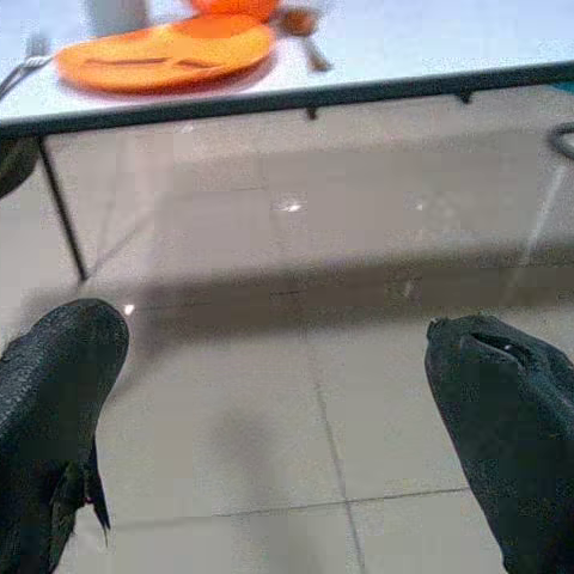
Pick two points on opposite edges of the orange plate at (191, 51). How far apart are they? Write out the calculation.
Actual size ≈ 22.1 cm
Endpoints: (65, 79), (272, 34)
Apparent size = √((272 − 65)² + (79 − 34)²) = 212 px
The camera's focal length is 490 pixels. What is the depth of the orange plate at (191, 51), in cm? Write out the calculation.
Depth = focal length × actual size / apparent size = 490 × 22.1 / 212 = 51.1 cm
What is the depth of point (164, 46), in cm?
54.1
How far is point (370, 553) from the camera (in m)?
0.771
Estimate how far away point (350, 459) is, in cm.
87.4
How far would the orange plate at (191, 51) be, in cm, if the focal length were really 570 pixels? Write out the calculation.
Depth = focal length × actual size / apparent size = 570 × 22.1 / 212 = 59.4 cm
